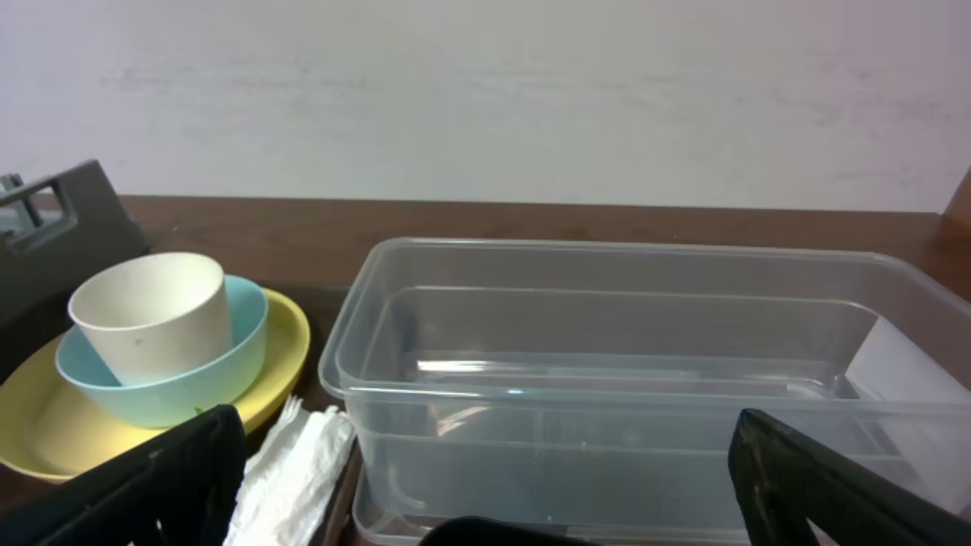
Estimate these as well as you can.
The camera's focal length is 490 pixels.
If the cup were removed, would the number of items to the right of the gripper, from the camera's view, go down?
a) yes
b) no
b

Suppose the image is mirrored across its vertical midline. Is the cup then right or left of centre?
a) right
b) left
a

